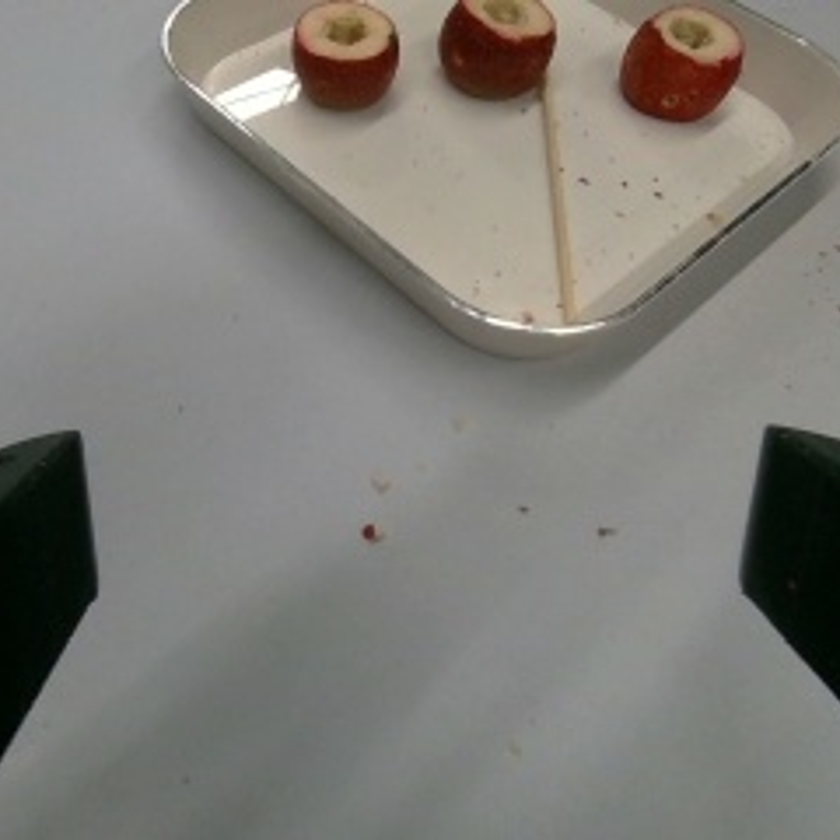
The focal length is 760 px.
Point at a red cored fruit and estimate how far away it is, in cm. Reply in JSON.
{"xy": [680, 57], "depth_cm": 20.1}
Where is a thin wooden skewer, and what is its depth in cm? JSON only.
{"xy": [547, 106], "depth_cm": 21.4}
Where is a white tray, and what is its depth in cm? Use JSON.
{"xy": [418, 173], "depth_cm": 19.8}
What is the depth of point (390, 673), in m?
0.133
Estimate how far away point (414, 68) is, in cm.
22.2
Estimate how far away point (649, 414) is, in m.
0.165
